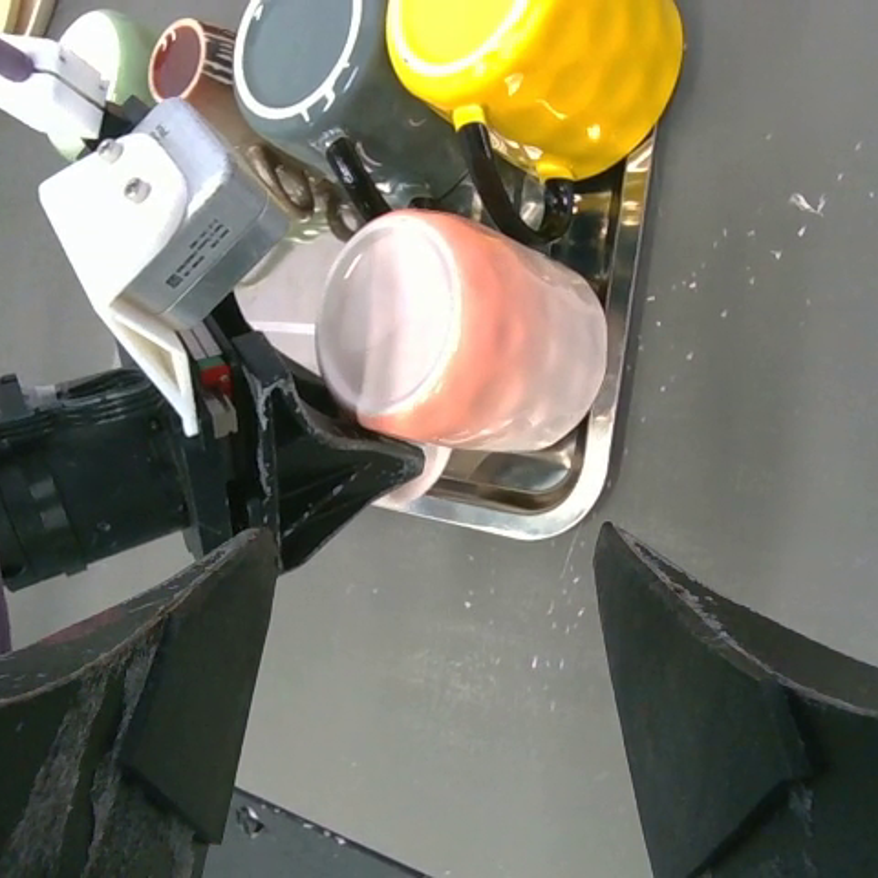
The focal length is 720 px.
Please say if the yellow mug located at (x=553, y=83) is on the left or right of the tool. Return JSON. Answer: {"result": "right"}
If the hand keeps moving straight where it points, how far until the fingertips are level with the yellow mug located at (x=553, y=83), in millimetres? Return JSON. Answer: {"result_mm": 177}
